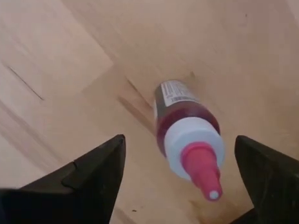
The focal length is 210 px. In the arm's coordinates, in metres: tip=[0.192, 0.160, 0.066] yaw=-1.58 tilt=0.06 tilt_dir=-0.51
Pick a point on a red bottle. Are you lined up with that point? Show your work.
Red bottle: pixel (184, 137)
Spot straight below the gripper: (186, 143)
Gap right in the picture ≈ -0.004 m
Gap up in the picture ≈ 0.014 m
Picture right, in the arm's axes = (cos(yaw), sin(yaw)) = (cos(-1.58), sin(-1.58)) = (-0.009, -1.000)
Picture up, in the arm's axes = (-sin(yaw), cos(yaw)) = (1.000, -0.009)
Move = gap right × picture right + gap up × picture up = -0.004 × (-0.009, -1.000) + 0.014 × (1.000, -0.009) = (0.014, 0.004) m
Target = tip + move = (0.192, 0.160) + (0.014, 0.004) = (0.206, 0.164) m
Length of the move = √(0.014² + 0.004²) = 0.015 m
Lined up (within 0.02 m)? 0.015 < 0.02, so yes
